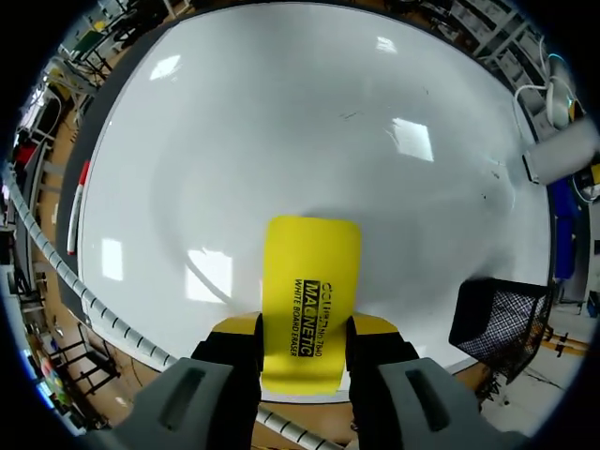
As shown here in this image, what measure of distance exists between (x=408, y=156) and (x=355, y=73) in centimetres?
11.0

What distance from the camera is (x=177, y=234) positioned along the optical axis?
0.141m

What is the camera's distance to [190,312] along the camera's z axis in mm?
137

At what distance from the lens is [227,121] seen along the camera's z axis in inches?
5.92

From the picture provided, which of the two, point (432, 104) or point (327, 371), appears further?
point (432, 104)

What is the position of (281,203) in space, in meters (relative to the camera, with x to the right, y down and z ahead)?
(-0.018, -0.019, 0.147)

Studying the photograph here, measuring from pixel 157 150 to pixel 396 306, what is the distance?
0.872 ft

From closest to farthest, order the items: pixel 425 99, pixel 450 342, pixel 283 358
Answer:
pixel 283 358
pixel 450 342
pixel 425 99

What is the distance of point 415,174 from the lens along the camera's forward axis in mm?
155

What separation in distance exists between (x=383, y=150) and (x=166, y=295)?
0.232 meters

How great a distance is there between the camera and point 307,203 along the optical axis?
5.83 inches

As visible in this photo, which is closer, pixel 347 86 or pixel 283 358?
pixel 283 358

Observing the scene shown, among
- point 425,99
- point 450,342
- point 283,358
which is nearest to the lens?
point 283,358

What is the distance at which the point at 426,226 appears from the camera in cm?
15.2

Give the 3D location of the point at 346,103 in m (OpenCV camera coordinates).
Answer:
(0.039, -0.119, 0.157)

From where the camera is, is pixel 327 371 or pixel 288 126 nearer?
pixel 327 371

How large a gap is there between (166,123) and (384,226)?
237 mm

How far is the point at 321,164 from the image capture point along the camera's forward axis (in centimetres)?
15.1

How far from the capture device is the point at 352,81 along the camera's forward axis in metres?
0.160

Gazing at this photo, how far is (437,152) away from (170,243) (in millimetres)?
267

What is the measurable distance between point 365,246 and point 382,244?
16 mm

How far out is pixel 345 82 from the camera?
0.159 meters

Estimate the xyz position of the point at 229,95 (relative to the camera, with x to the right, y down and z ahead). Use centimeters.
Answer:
(-7.5, -13.3, 15.3)
